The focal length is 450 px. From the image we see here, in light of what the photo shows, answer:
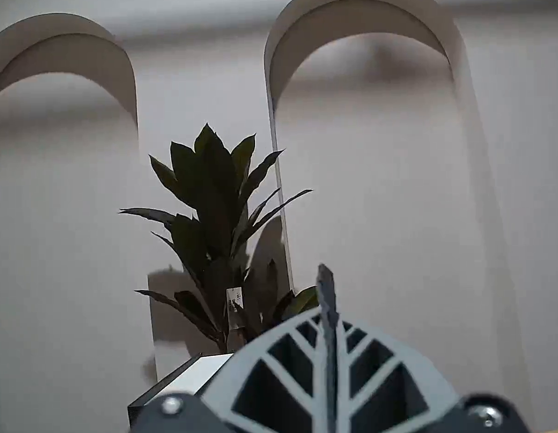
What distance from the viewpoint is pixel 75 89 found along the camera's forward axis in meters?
1.919

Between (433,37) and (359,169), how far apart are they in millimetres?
685

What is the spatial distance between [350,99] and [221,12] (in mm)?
620

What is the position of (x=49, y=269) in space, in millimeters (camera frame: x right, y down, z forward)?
(-928, 214, 1838)

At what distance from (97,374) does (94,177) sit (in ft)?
2.546

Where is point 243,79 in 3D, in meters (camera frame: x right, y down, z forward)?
(-0.143, -0.511, 1.678)

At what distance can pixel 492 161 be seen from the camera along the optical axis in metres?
1.578

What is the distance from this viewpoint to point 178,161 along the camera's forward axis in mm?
1309

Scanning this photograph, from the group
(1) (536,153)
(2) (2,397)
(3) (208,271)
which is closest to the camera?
(3) (208,271)

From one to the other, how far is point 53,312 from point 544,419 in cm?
190.2

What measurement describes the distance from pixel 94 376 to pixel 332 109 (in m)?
1.420

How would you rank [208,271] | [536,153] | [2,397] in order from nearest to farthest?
[208,271] → [536,153] → [2,397]

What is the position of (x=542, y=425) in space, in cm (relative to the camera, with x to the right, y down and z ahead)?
(92.4, 76.3, 145.5)

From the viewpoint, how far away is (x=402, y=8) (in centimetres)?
186.8

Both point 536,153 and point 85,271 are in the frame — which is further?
point 85,271

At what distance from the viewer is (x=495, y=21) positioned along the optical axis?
5.378ft

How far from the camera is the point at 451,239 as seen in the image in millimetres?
1744

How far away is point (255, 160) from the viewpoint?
5.372ft

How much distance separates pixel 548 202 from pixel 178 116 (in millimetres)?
1423

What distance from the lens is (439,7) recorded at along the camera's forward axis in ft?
5.509

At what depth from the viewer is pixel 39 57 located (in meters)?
1.947

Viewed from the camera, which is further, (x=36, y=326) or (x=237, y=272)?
(x=36, y=326)
